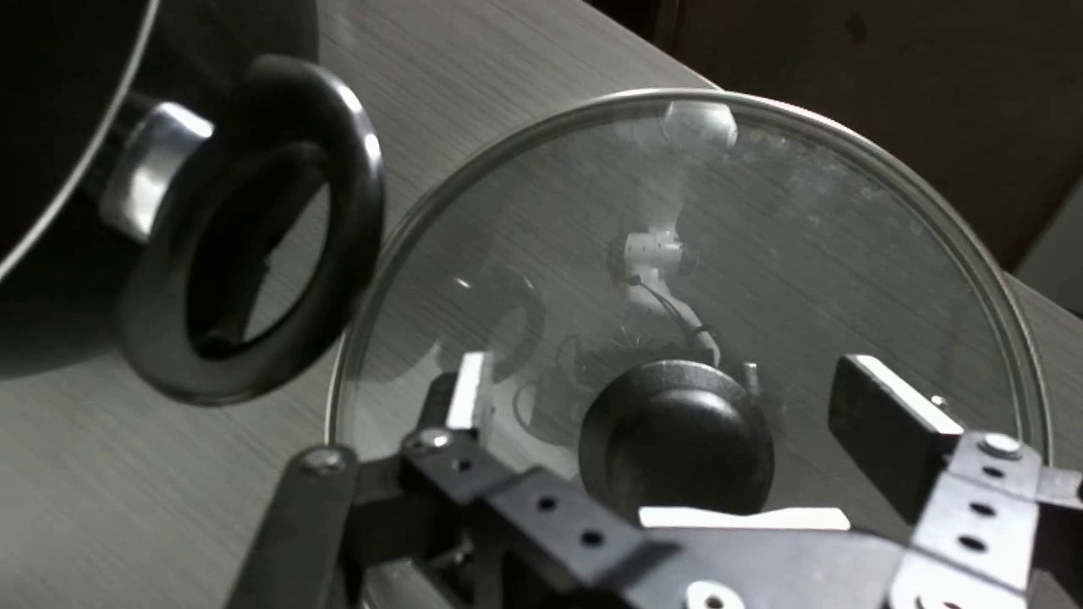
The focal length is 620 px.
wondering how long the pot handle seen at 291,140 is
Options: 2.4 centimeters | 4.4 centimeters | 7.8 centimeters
7.8 centimeters
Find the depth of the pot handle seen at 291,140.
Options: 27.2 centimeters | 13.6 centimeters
13.6 centimeters
